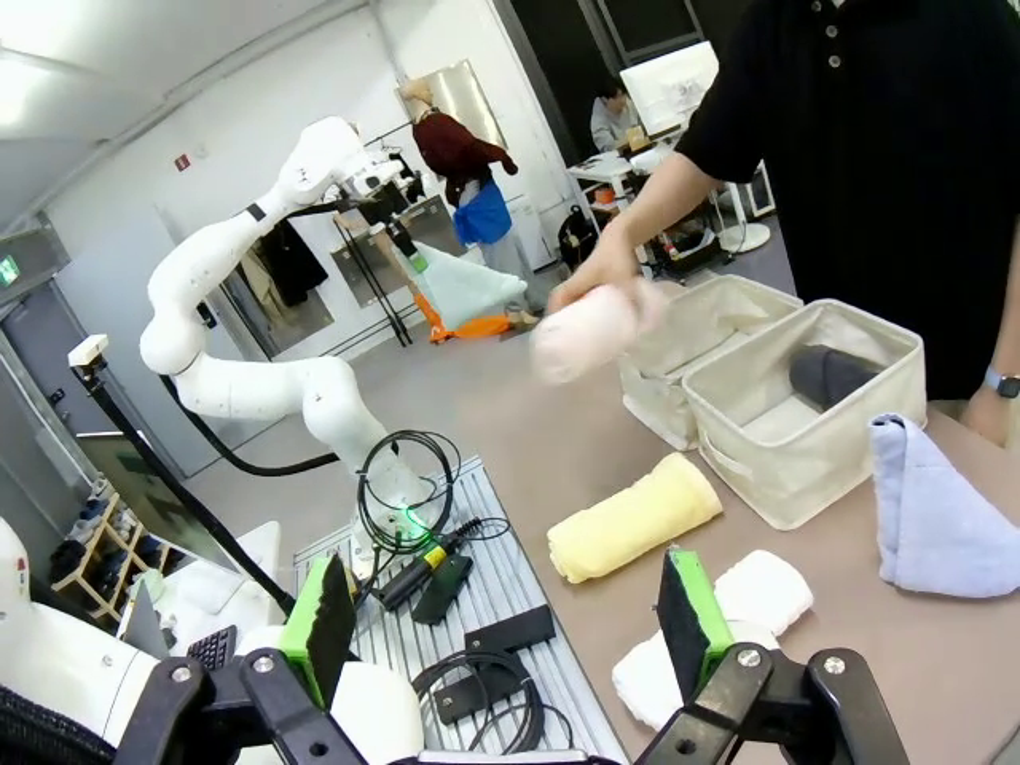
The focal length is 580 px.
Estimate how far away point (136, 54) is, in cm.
217.8
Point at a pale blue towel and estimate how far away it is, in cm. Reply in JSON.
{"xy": [947, 542], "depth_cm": 44.2}
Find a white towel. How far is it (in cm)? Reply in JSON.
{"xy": [762, 593], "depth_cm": 51.8}
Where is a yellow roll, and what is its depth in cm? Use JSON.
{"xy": [671, 501], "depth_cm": 69.3}
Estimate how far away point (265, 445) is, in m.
3.90
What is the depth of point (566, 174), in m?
4.32
